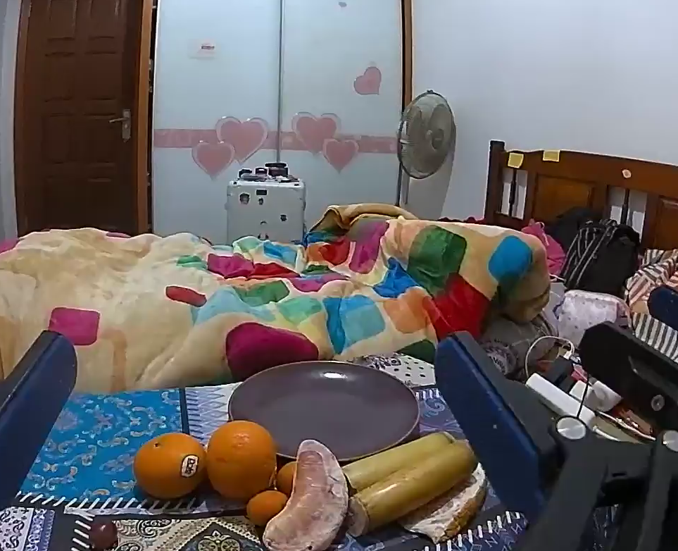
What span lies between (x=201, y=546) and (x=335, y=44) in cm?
241.1

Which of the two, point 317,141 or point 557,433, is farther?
point 317,141

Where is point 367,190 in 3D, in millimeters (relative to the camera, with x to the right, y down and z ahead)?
(172, -484, 2473)

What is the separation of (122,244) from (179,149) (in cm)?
119.2

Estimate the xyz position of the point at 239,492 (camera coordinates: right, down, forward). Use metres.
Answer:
(-0.068, 0.169, 0.297)

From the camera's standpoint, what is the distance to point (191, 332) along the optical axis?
662 millimetres

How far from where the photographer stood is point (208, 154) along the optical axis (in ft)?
6.921

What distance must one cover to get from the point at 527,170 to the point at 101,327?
1645 mm

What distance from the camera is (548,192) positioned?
5.154ft

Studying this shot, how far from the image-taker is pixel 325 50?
2.159 m

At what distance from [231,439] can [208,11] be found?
2229mm

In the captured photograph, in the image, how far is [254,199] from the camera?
1.906 m

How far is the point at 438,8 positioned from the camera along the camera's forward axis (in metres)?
2.017

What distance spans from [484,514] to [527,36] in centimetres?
183.2

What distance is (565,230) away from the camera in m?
1.356

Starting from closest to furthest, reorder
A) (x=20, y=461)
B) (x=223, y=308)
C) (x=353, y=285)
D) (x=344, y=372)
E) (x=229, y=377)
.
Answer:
(x=20, y=461) → (x=344, y=372) → (x=229, y=377) → (x=223, y=308) → (x=353, y=285)

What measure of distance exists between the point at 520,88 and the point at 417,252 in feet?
3.776

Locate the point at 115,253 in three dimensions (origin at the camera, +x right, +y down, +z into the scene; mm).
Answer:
(-544, -44, 962)

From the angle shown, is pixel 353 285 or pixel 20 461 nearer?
pixel 20 461

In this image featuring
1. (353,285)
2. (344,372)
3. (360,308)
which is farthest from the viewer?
(353,285)

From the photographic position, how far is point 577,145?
142.2cm

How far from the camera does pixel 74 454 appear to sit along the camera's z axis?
32.8 cm

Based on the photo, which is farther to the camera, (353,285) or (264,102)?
(264,102)
